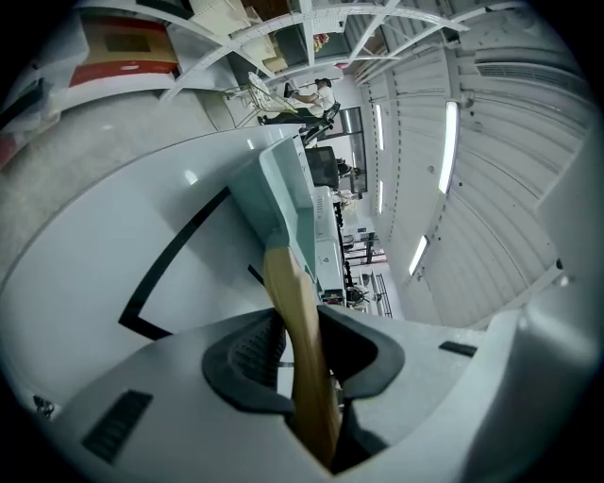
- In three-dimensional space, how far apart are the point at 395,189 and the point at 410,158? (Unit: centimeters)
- 116.2 cm
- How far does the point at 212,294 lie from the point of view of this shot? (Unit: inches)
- 3.5 in
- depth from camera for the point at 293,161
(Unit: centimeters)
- 23.4 cm
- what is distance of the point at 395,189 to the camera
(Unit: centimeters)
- 373.3 cm
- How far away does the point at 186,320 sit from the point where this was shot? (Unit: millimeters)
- 66 mm
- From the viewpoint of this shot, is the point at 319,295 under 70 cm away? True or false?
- True
